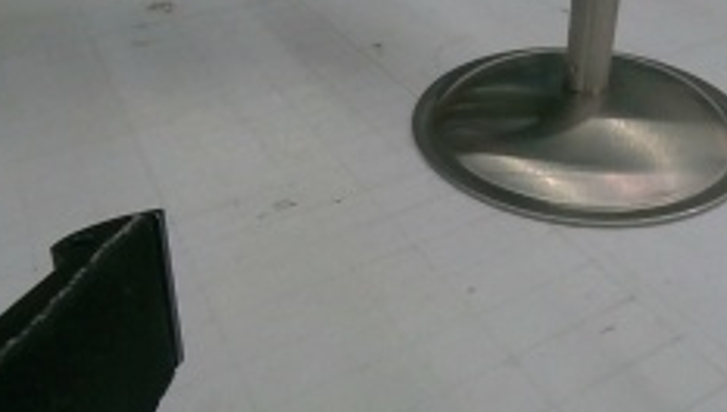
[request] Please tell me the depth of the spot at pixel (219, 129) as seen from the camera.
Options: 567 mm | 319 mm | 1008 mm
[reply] 319 mm
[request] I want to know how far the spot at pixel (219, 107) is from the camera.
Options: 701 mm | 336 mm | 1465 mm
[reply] 336 mm
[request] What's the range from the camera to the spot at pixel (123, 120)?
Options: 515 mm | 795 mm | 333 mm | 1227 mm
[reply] 333 mm
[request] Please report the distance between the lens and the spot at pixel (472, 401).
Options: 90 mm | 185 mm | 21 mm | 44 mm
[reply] 185 mm
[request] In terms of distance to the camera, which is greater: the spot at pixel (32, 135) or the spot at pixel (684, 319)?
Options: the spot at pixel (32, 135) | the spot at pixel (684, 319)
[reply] the spot at pixel (32, 135)
